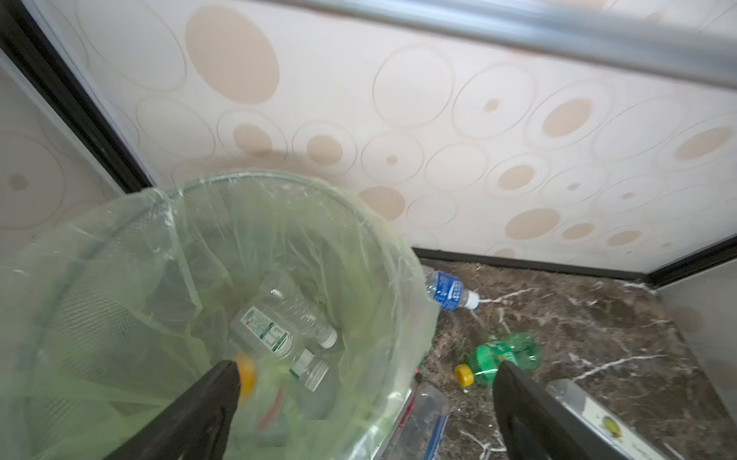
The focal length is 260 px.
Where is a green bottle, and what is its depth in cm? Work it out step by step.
Location: (518, 349)
Opposite edges: (455, 374), (539, 346)
Apparent size = √((539 − 455)² + (374 − 346)²) = 89 px
Physical size ≈ 16.1 cm
Depth = focal length × physical size ÷ apparent size = 260 × 16.1 ÷ 89 = 47.0 cm
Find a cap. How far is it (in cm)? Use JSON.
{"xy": [464, 374], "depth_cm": 42.6}
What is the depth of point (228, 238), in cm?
31.2
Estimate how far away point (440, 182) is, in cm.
47.1
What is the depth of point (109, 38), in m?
0.30
